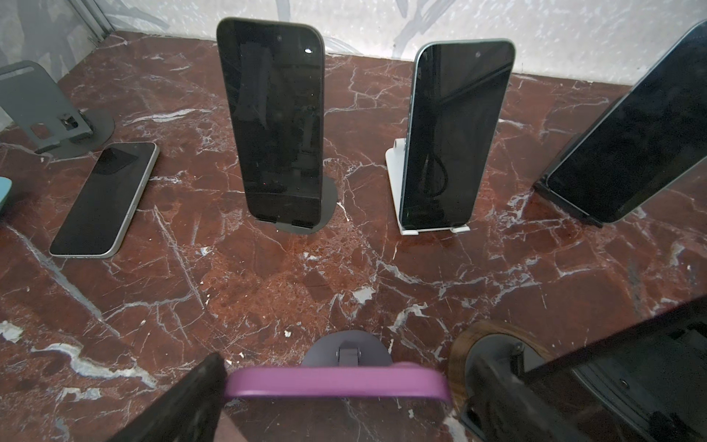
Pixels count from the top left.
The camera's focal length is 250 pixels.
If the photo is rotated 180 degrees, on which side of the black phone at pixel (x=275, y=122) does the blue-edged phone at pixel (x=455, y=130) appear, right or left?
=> left
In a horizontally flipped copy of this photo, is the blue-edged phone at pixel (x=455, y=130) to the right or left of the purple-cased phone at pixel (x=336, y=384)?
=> left
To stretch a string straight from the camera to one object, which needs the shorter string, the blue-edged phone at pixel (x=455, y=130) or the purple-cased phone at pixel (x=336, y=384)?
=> the purple-cased phone
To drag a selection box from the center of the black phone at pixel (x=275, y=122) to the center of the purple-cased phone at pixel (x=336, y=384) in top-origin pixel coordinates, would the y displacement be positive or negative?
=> positive
